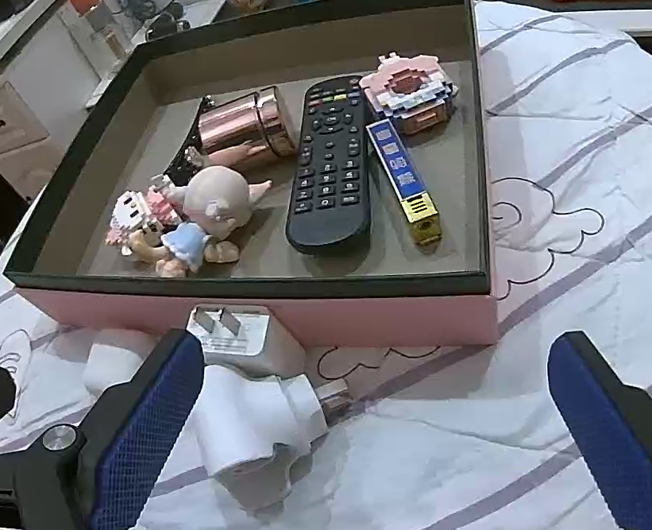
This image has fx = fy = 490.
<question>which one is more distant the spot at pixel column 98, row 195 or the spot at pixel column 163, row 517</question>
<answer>The spot at pixel column 98, row 195</answer>
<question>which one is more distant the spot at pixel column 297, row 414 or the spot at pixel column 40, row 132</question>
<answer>The spot at pixel column 40, row 132</answer>
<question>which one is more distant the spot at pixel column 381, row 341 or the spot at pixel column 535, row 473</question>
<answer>The spot at pixel column 381, row 341</answer>
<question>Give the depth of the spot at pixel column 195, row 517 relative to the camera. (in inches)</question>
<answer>8.1 inches</answer>
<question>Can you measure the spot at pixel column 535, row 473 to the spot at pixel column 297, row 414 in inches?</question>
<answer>3.9 inches</answer>
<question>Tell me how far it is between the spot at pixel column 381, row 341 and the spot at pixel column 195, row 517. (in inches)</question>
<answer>4.9 inches</answer>
